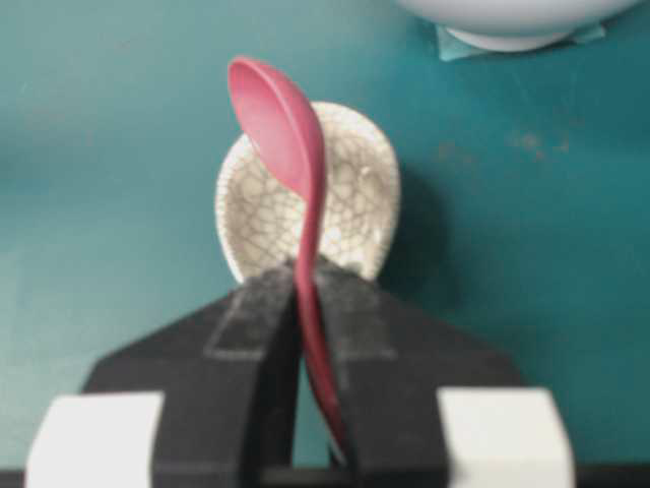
Tell me: the dish seen at 350,202 or the point at 410,40, which is nearer the camera?

The dish seen at 350,202.

What's the camera's distance to the point at 593,222? I need it in inches.

About 8.8 inches.

Which is further into the scene, the point at 595,298 or the point at 58,158?

The point at 58,158.

Quick one: depth of the point at 247,226? I need it in inches.

About 8.9 inches.

